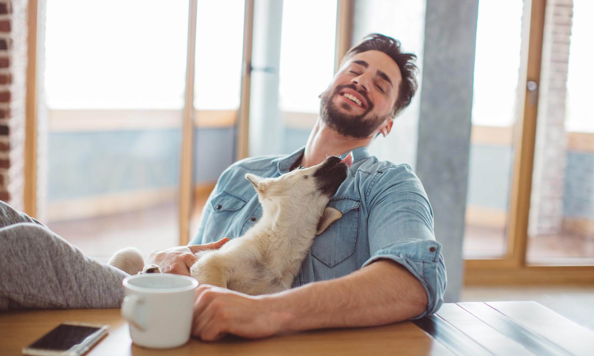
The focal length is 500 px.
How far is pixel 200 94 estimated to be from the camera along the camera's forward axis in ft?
10.5

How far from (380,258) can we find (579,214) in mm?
3400

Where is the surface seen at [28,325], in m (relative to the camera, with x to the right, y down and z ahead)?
(-0.43, 0.24, 0.80)

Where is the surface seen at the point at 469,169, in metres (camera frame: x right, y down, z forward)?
(1.01, -0.05, 2.95)

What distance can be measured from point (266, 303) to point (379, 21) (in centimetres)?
257

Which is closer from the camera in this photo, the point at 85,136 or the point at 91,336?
the point at 91,336

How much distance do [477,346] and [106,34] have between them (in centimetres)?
294

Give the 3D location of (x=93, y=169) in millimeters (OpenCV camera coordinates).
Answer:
(-1298, -56, 3217)

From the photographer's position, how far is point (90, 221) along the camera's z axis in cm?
327

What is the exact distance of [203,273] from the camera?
122 centimetres

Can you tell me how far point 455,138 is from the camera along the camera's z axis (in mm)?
2857

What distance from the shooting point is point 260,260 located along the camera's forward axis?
136 cm

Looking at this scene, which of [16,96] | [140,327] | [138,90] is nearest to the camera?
[140,327]

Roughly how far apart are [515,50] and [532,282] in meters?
1.65

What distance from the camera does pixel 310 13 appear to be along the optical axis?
331 centimetres

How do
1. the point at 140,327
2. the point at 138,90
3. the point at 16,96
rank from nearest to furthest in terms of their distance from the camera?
1. the point at 140,327
2. the point at 16,96
3. the point at 138,90

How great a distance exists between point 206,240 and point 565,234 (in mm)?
3139

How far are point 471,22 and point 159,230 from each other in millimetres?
2284

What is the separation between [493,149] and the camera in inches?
142

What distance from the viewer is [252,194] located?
173cm

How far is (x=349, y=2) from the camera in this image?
10.9 ft

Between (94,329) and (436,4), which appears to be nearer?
(94,329)

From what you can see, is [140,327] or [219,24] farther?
[219,24]
